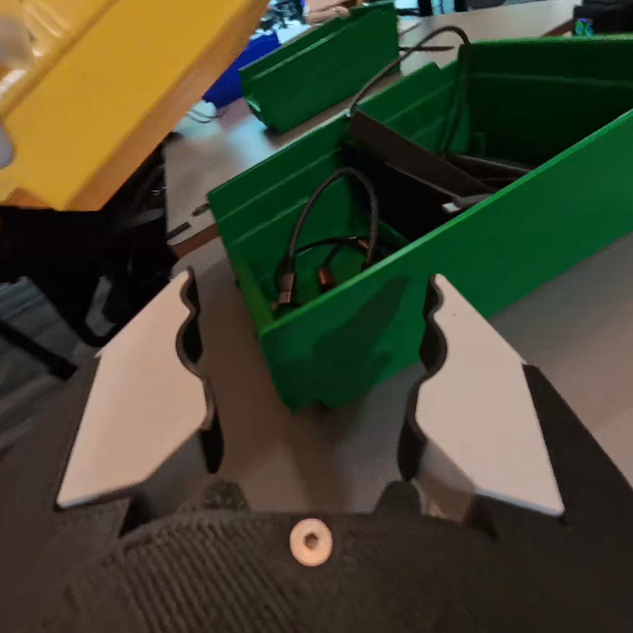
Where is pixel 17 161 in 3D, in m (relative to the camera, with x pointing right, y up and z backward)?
(-0.178, 0.093, -0.204)

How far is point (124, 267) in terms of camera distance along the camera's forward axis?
81.6 centimetres

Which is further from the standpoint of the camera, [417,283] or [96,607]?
[417,283]

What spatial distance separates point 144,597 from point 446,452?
0.171 feet

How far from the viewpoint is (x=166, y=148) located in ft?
3.245

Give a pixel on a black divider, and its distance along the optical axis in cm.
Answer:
[407, 152], 26.0 cm

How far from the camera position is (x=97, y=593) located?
46 millimetres

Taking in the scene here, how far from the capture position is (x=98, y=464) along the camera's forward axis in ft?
0.212

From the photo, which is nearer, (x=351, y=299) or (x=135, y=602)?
(x=135, y=602)

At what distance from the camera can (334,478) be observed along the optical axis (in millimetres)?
210

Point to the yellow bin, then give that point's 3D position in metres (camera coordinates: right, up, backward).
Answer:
[130, 30], at (-0.115, 0.178, -0.209)

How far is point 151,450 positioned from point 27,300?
3.306 m

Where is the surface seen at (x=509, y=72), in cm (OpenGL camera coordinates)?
(16.1, 20.4, -28.4)

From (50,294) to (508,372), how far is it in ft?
3.293

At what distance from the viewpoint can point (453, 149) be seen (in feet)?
1.161

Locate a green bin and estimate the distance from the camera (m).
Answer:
[484, 225], 0.169 m

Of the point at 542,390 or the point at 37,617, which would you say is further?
the point at 542,390

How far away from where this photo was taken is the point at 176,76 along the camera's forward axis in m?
0.232

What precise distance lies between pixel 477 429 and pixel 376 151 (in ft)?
0.817

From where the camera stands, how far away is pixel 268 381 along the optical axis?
279 mm
